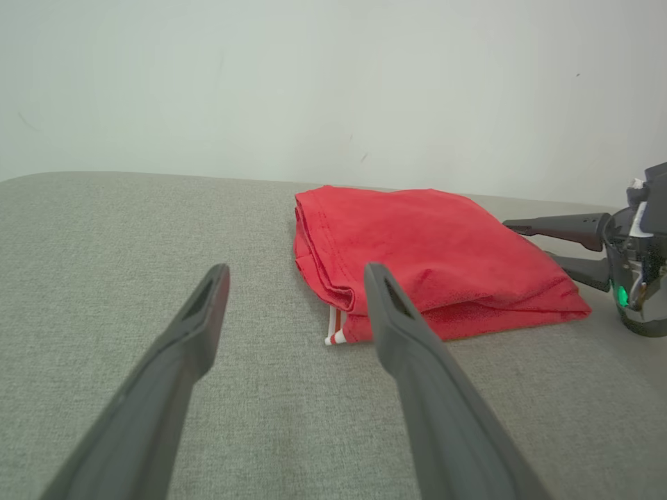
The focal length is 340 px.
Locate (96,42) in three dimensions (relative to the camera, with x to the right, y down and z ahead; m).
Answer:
(-0.351, -0.312, 0.455)

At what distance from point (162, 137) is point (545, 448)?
608 millimetres

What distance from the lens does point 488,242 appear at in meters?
0.281

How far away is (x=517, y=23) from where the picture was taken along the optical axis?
560 millimetres

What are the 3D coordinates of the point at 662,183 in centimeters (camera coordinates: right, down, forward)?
(20.7, -4.2, 23.0)

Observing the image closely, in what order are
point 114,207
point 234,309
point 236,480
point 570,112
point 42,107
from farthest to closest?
point 570,112
point 42,107
point 114,207
point 234,309
point 236,480

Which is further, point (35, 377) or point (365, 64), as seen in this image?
point (365, 64)

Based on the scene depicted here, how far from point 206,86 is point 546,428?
57.5 cm

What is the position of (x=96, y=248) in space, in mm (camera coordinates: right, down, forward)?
(-192, 0, 258)

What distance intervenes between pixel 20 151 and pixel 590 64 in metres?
0.995

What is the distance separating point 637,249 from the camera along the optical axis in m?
0.242

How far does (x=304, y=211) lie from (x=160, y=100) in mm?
402

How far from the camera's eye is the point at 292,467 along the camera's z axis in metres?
0.161

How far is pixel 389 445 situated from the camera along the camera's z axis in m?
0.178

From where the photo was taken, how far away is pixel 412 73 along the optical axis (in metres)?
0.570

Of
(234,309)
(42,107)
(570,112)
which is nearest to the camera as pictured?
(234,309)

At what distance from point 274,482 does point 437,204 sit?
0.822ft

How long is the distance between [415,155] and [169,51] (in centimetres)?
45.1

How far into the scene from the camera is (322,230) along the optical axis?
26.5cm

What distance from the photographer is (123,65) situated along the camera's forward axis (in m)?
0.479

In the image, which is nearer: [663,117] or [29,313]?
[29,313]

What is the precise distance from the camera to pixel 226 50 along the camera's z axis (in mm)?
497

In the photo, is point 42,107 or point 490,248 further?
point 42,107
